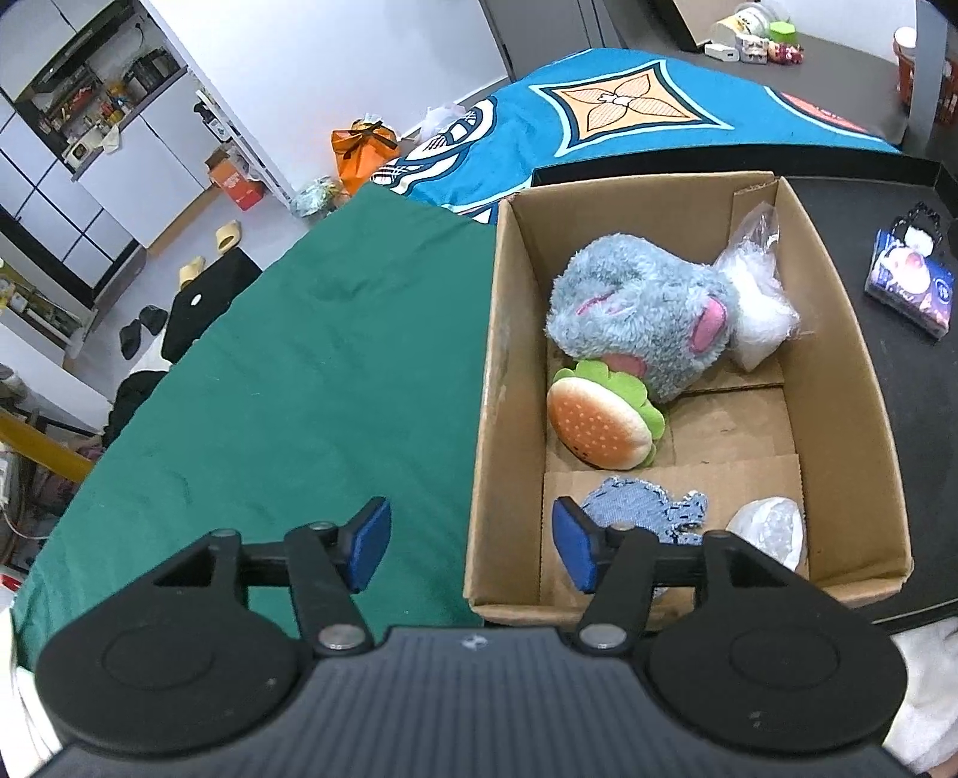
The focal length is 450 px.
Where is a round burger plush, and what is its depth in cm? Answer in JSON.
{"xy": [603, 417], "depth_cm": 20.3}
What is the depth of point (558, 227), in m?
0.231
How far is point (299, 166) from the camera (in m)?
1.220
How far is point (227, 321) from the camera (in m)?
0.470
